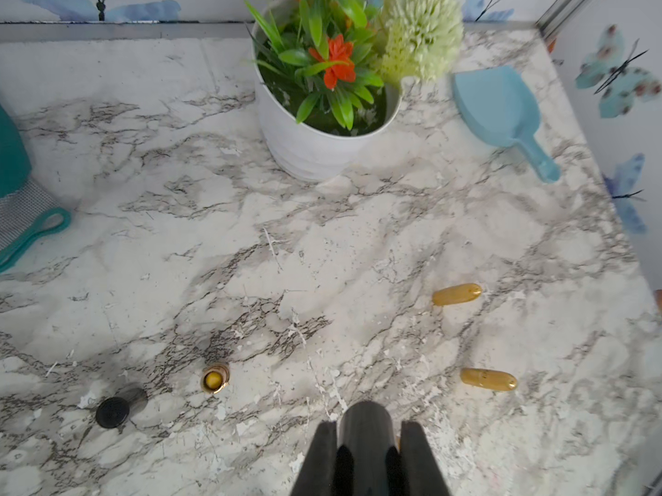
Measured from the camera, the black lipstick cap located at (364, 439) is 8.3 cm away.
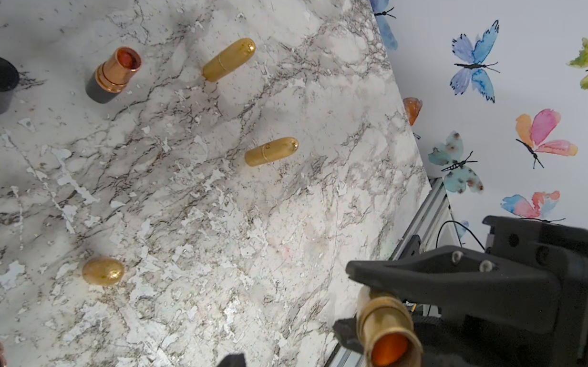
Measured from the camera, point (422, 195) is 66.6 cm away.
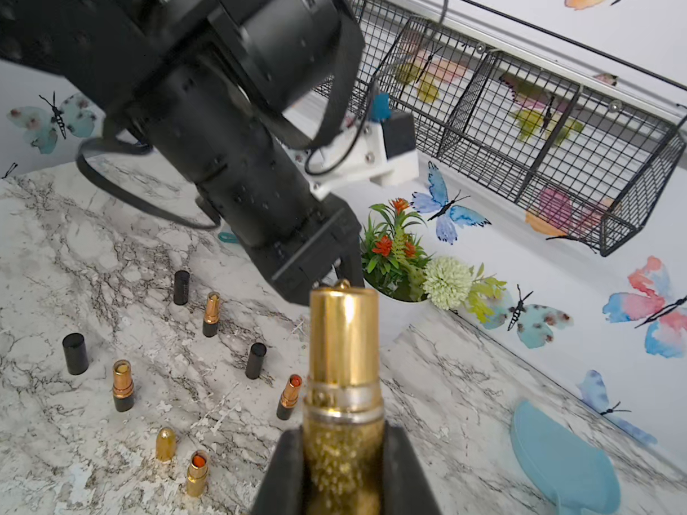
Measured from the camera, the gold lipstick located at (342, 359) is 8.1 cm away.
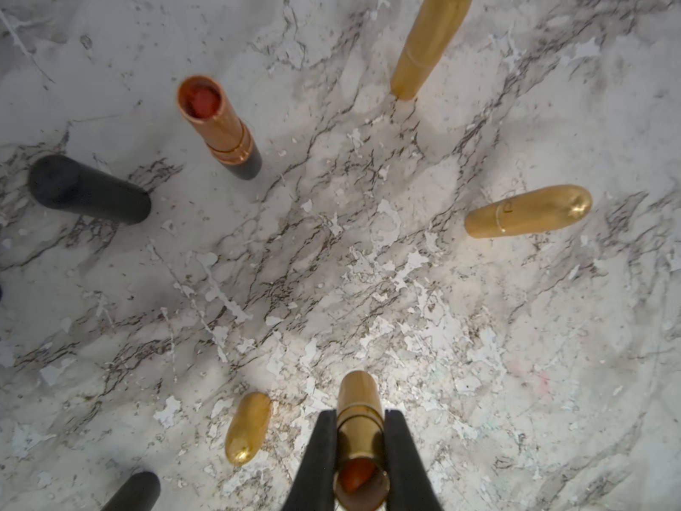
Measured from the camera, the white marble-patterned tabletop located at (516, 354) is 18.2 cm away.
